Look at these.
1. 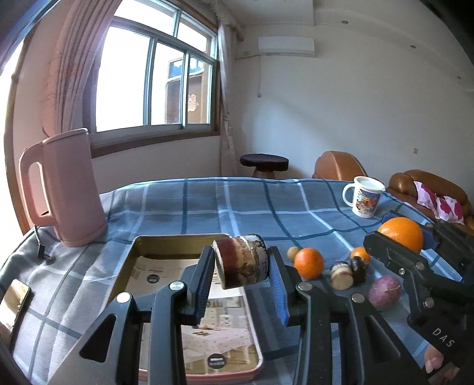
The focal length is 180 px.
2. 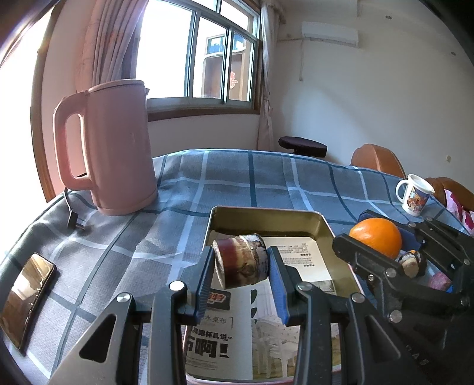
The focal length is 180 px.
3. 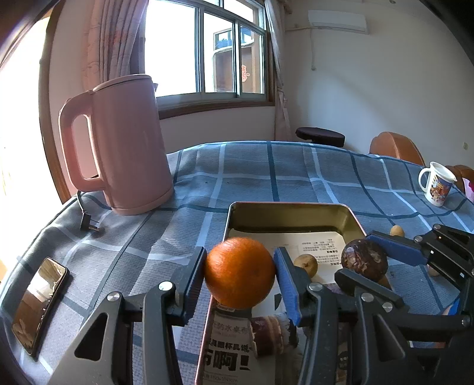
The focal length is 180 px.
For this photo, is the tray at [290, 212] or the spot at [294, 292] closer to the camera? The spot at [294, 292]
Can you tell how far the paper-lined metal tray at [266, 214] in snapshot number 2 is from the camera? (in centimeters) 23.7 cm
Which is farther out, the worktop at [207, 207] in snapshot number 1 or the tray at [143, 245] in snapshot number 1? The worktop
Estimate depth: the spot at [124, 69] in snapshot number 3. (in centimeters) 56.5 cm
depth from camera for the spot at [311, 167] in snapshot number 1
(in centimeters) 243.4 cm
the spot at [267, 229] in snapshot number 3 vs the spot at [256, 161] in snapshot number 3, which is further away The spot at [256, 161] in snapshot number 3
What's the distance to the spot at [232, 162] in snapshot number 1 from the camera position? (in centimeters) 253.0 cm
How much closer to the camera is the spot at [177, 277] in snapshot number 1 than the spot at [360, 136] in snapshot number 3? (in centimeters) 169.3 cm
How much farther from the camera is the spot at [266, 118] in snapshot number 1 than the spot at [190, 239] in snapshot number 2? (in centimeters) 215.2 cm
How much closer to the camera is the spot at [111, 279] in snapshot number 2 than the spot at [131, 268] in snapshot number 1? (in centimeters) 5.7 cm
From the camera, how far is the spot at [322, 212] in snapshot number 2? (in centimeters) 31.4 cm
